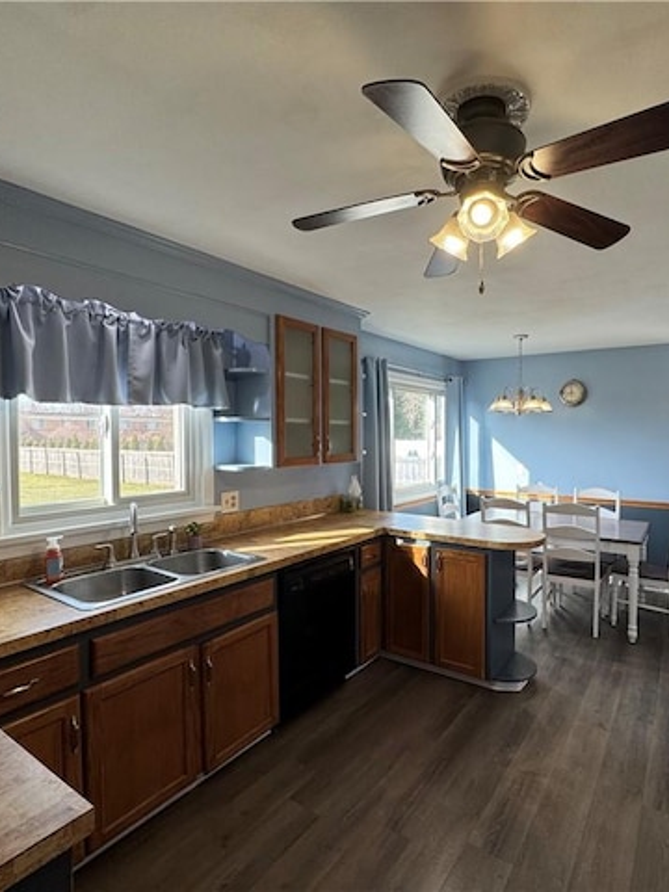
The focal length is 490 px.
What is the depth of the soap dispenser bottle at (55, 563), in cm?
196.2
